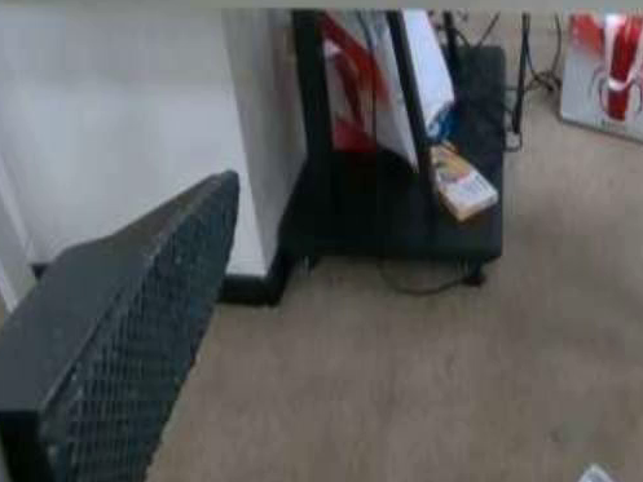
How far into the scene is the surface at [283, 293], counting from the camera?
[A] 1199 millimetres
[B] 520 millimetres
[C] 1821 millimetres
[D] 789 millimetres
[A]

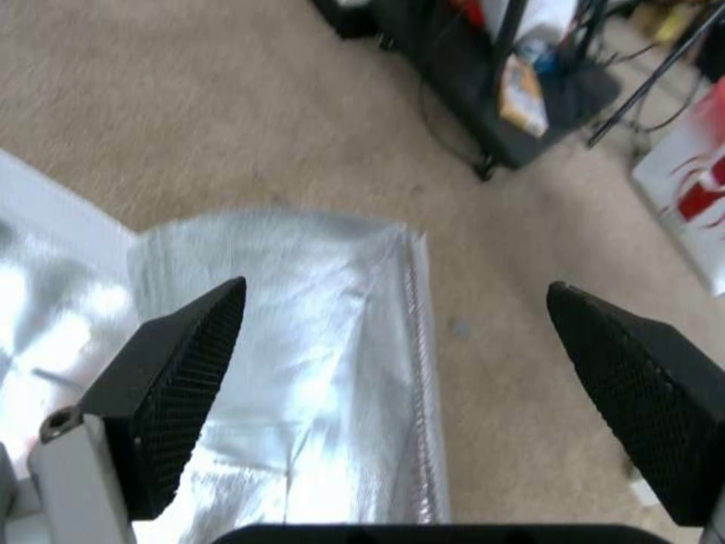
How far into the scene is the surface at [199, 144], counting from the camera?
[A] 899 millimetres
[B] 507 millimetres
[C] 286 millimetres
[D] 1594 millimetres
[B]

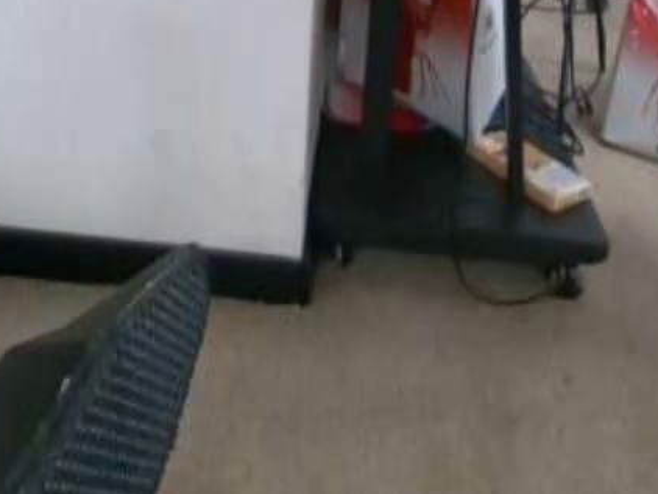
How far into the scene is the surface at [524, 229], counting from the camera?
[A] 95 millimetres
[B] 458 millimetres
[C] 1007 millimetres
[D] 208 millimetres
[C]

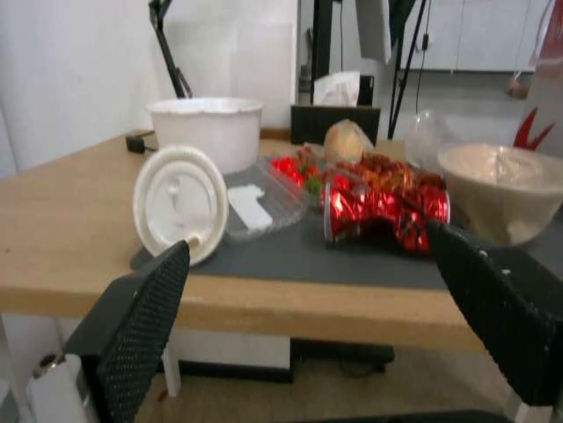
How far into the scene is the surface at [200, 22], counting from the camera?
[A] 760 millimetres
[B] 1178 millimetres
[A]

